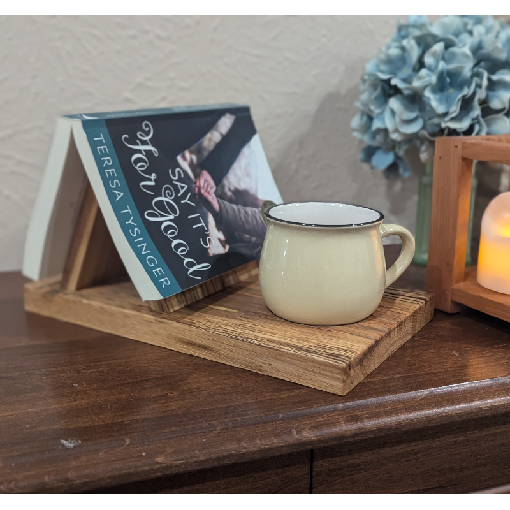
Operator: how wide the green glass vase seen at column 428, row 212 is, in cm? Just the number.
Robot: 5.3
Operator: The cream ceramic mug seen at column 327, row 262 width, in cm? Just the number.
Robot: 10.9
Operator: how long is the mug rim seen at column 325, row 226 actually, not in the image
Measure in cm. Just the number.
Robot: 8.5
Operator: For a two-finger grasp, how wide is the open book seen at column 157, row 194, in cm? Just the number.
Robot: 14.6
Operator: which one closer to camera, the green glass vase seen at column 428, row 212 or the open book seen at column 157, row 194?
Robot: open book
